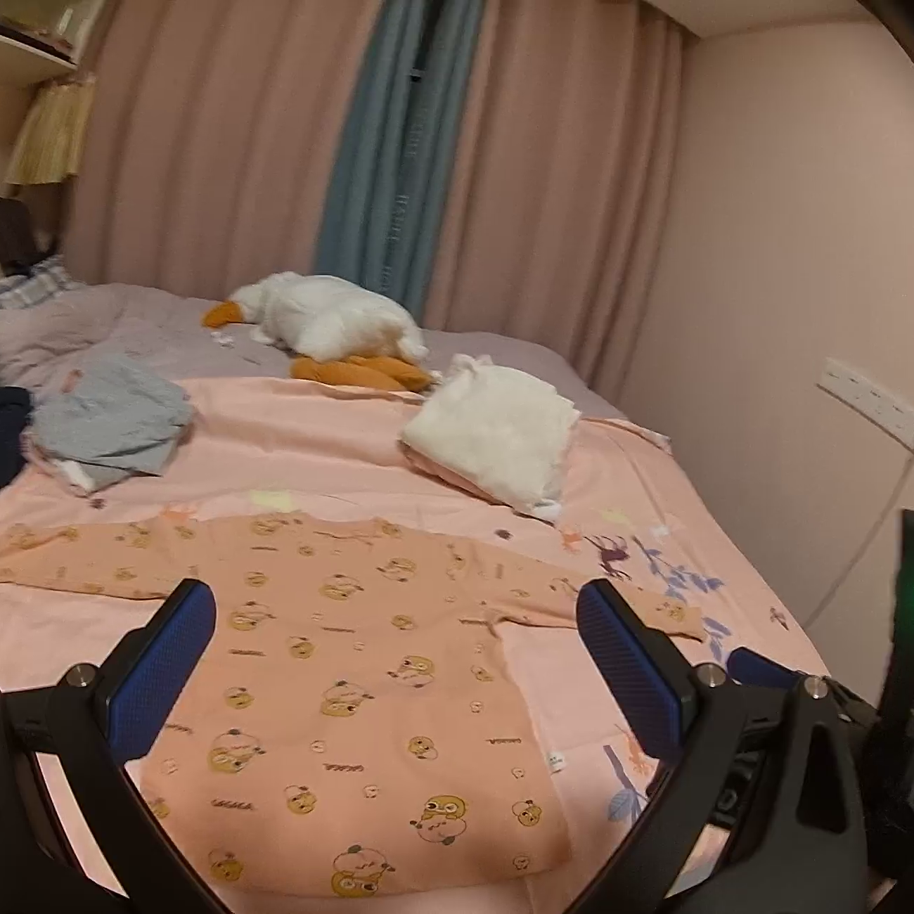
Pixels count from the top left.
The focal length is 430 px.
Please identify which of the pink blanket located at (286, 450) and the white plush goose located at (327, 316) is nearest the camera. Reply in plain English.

Comparing the pink blanket located at (286, 450) and the white plush goose located at (327, 316), the smaller distance from the camera belongs to the pink blanket.

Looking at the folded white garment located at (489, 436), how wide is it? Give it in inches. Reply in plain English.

The true width of the folded white garment located at (489, 436) is 10.5 in.

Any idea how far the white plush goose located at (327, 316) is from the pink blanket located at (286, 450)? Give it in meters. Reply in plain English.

The direct distance between the white plush goose located at (327, 316) and the pink blanket located at (286, 450) works out to 0.352 m.

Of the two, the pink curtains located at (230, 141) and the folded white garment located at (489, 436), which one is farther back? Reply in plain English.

Checking the pink curtains located at (230, 141) against the folded white garment located at (489, 436), the farther from the camera turns out to be the pink curtains.

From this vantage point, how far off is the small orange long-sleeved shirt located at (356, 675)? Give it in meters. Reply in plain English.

The camera sees the small orange long-sleeved shirt located at (356, 675) at a depth of 0.379 m.

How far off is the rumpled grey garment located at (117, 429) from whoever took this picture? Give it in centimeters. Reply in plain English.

Seen from the camera, the rumpled grey garment located at (117, 429) lies at a depth of 58.3 cm.

